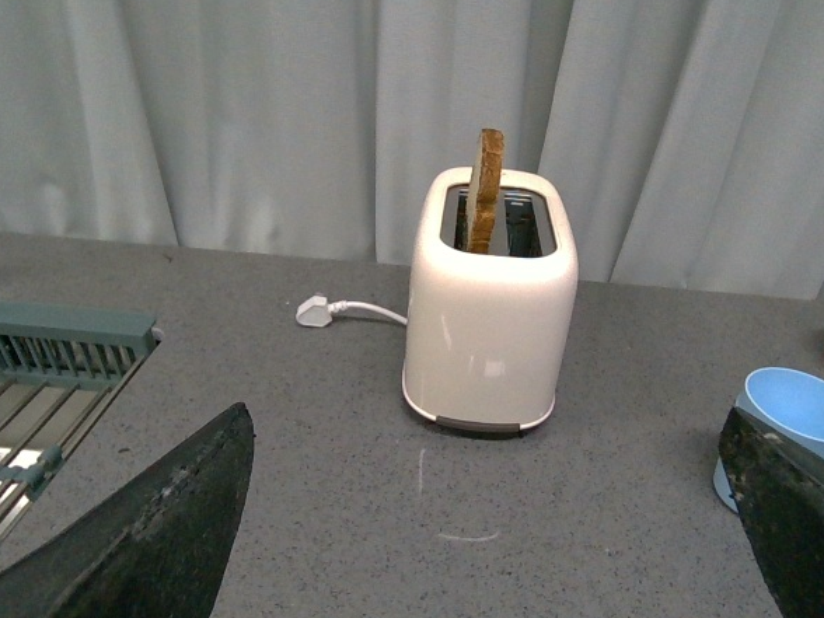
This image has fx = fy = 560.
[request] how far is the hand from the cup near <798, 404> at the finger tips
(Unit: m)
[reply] 0.432 m
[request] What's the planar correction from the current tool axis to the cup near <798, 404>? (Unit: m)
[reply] 0.276 m right / 0.204 m down
